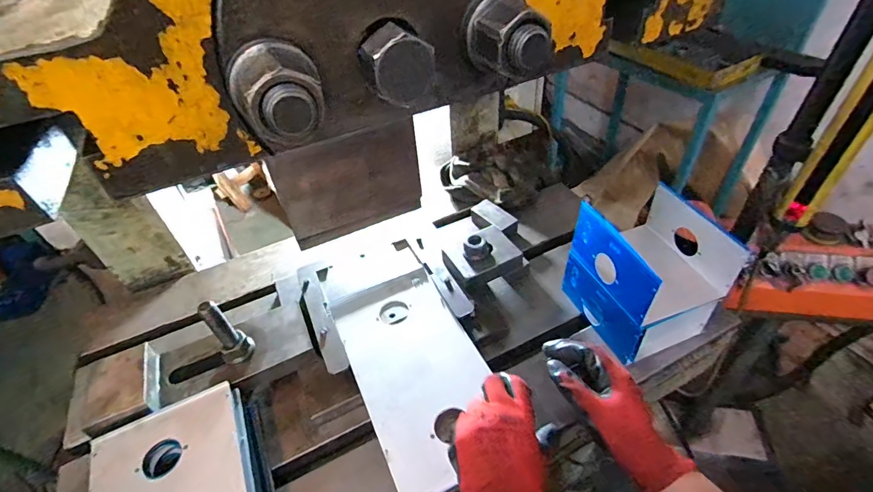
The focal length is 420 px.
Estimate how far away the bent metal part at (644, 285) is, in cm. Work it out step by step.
Edge pixels: (578, 210), (712, 312)
Real size: about 22.4 cm
Size in the image = sqrt((712 - 578)^2 + (312 - 210)^2) = 168 px
Depth = focal length * real size / size in the image = 420 * 22.4 / 168 = 56.0 cm
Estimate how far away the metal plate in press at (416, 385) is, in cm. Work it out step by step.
Edge pixels: (364, 256), (451, 488)
Real size: about 31.2 cm
Size in the image = sqrt((451 - 364)^2 + (488 - 256)^2) = 248 px
Depth = focal length * real size / size in the image = 420 * 31.2 / 248 = 52.8 cm
